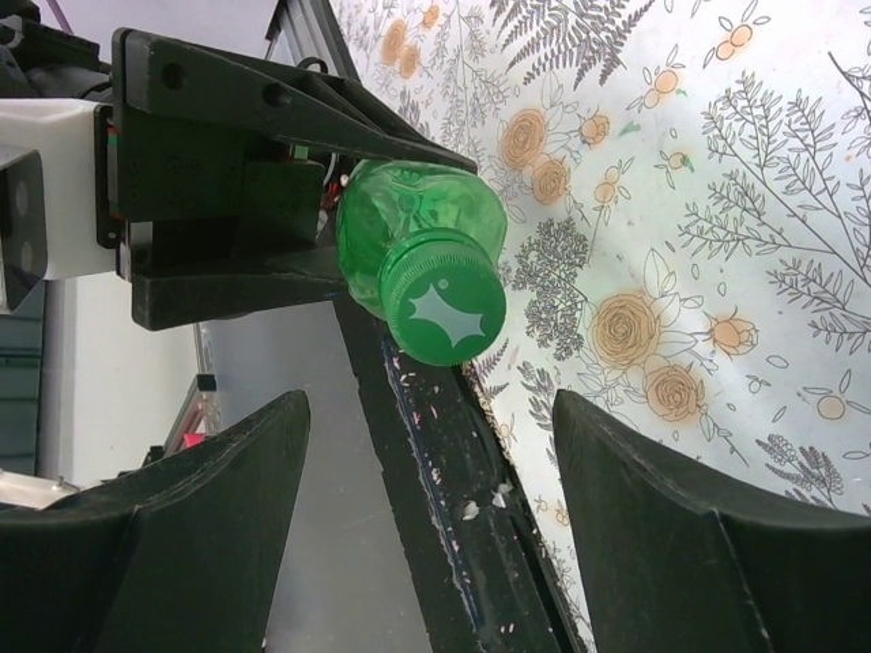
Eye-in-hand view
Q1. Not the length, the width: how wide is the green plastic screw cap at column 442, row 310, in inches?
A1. roughly 1.1 inches

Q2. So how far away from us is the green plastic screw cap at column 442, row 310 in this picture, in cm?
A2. roughly 12.8 centimetres

